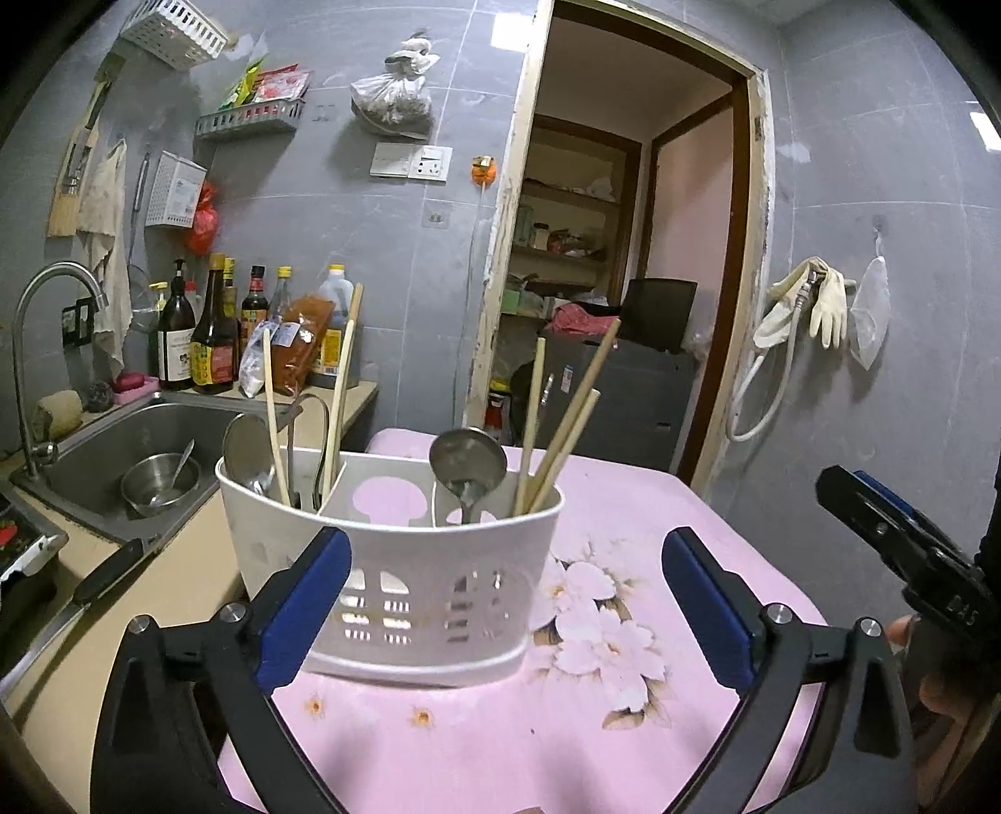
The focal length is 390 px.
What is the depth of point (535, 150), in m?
1.824
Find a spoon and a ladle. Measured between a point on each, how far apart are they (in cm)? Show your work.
Spoon: pixel (248, 454), depth ~ 17.5 cm
Ladle: pixel (468, 467), depth ~ 20.8 cm
Gap in the image plane ~ 12.0 cm
Depth gap = 20.8 - 17.5 = 3.3 cm
Total distance = sqrt(gap in the image plane**2 + depth gap**2) = sqrt(12.0**2 + 3.3**2) = 12.4 cm
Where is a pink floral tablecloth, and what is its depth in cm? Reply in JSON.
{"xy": [501, 739], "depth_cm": 16.3}
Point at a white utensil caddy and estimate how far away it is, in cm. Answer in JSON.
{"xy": [401, 564], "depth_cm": 16.1}
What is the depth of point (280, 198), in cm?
65.9
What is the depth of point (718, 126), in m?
1.078
